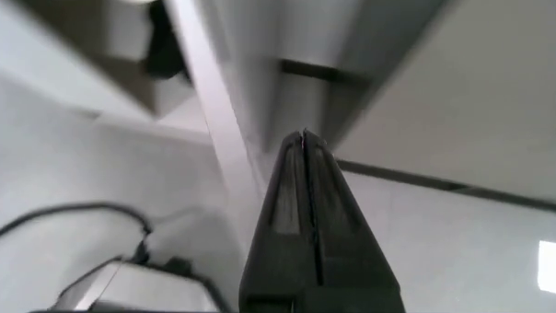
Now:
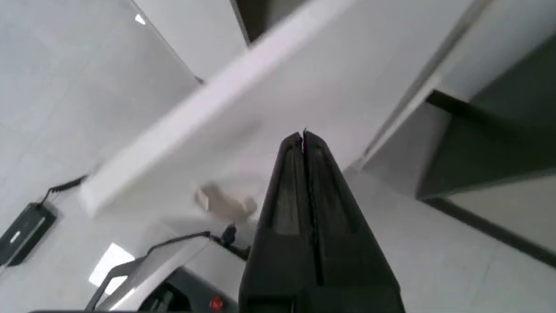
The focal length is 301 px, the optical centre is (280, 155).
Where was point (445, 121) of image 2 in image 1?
[324, 89]
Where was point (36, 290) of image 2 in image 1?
out of view
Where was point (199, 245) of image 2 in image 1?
[111, 272]
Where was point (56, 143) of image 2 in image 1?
out of view
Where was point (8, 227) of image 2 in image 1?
out of view
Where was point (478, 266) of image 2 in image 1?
[381, 208]
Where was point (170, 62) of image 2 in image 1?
[42, 96]
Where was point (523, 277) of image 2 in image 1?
[418, 205]
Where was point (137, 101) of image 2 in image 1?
[15, 146]
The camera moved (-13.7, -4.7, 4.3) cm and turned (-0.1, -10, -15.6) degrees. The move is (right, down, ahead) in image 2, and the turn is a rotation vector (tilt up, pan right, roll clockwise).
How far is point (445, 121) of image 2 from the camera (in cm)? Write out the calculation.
Match in image 1: (324, 89)
Lens distortion: small
With the camera's turn undone = (324, 89) rotated by (0.1, 10, 15.6) degrees = (396, 108)
Shift in x = 396 − 445 = -49 px
Pixels from centre = 396 − 280 = 116 px
Depth = (focal length × move right − pixels from centre × move ahead) / shift = (301 × (-13.7) − 116 × 4.3) / (-49) = (-4123.7 − 498.8) / (-49) = -4622.5 / (-49) = 94.3 cm
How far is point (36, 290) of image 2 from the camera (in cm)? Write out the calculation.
Match in image 1: out of view, so can't triangulate
Estimated depth ≈ 101.6 cm
